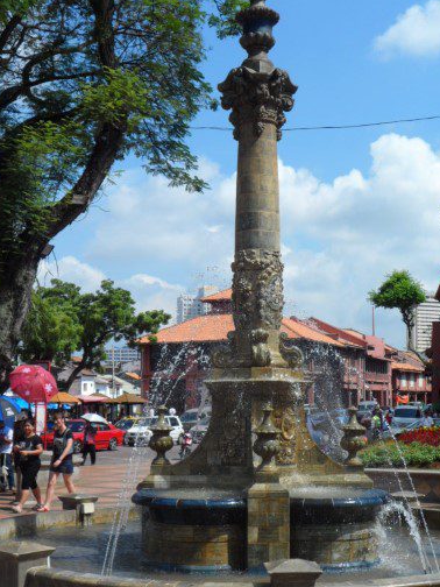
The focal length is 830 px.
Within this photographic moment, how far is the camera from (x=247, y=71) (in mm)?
11844

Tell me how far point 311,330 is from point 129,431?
31287mm

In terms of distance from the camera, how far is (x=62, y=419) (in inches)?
601

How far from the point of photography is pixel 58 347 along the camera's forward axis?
4860cm

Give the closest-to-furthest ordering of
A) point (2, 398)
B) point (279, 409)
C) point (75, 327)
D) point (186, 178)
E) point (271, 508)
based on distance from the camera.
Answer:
point (271, 508)
point (279, 409)
point (2, 398)
point (186, 178)
point (75, 327)

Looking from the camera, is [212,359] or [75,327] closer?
[212,359]

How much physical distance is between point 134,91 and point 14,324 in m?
6.16

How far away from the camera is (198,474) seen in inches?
432

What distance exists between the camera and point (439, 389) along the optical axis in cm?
6328

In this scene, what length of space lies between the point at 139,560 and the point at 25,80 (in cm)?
1451

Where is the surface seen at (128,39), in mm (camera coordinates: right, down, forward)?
(-2382, -6633, 21769)

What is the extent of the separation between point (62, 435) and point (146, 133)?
9.92 meters

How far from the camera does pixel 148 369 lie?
7530cm

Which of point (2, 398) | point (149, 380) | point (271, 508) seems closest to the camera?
point (271, 508)

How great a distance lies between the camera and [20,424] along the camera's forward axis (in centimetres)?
1559

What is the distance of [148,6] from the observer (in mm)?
21422

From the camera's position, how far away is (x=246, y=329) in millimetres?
11591

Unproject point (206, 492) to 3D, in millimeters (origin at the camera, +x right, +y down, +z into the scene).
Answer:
(-162, 2418, 10178)

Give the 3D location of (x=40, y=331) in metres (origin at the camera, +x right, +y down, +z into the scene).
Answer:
(-8.24, 1.73, 38.43)

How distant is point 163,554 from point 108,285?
153 ft

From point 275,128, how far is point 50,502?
8.22 metres

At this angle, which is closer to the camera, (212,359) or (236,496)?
(236,496)
